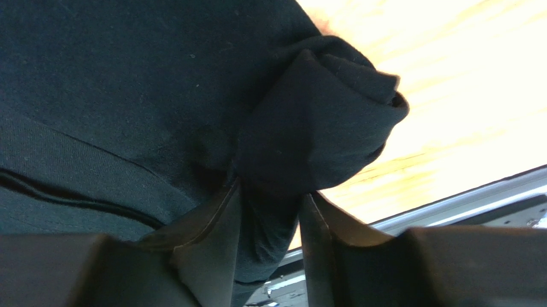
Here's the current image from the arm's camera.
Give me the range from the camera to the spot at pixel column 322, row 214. The camera is 9.2cm from the spot at pixel column 322, row 214.
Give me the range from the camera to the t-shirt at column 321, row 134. The camera is 12.0cm from the t-shirt at column 321, row 134.
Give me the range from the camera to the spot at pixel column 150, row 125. The camera is 12.9cm from the spot at pixel column 150, row 125.
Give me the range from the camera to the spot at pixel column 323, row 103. The camera is 11.5cm from the spot at pixel column 323, row 103.
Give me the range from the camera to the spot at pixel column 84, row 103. The camera is 11.5cm from the spot at pixel column 84, row 103.
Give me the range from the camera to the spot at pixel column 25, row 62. The camera is 10.1cm from the spot at pixel column 25, row 62.
